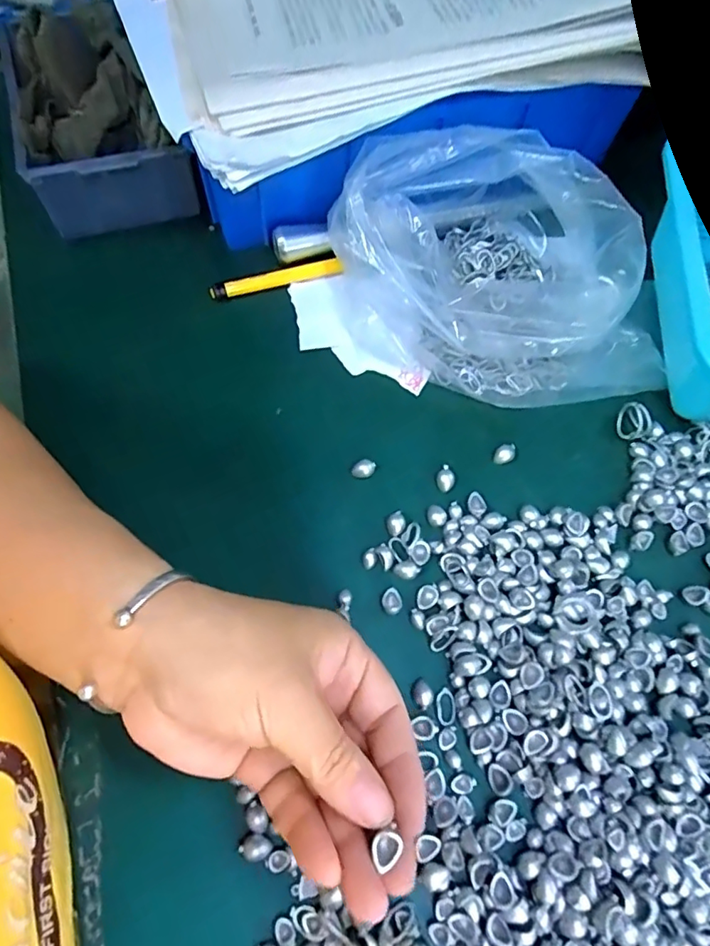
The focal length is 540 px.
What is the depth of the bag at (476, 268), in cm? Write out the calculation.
Endpoints: (331, 245), (647, 245)
Physical size ≈ 17.8 cm
Size in the image = 647 - 331 = 316 px
Depth = focal length · physical size / size in the image = 540 · 17.8 / 316 = 30.4 cm
